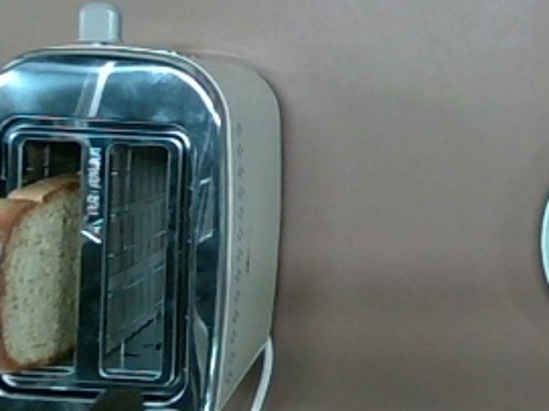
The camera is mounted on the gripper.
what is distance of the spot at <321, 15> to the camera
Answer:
63.0 centimetres.
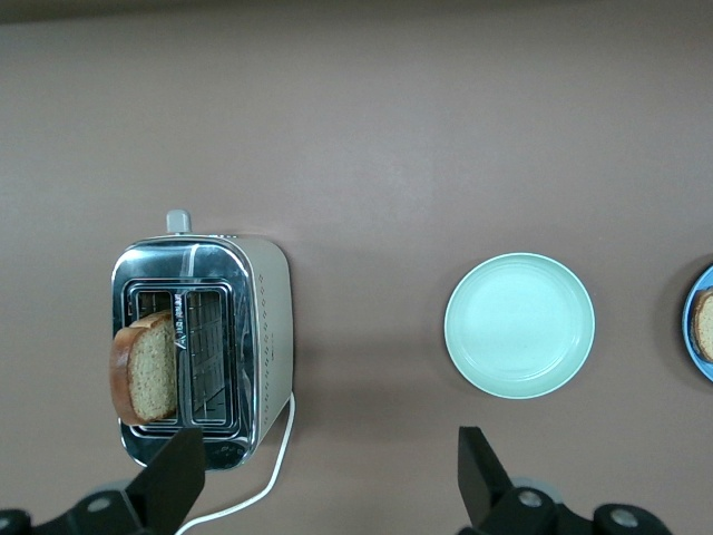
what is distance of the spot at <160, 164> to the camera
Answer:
61.4 centimetres.
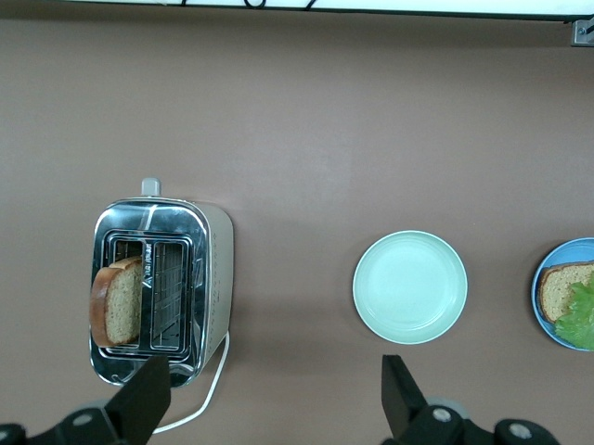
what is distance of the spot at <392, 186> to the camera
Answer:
63.8 centimetres.
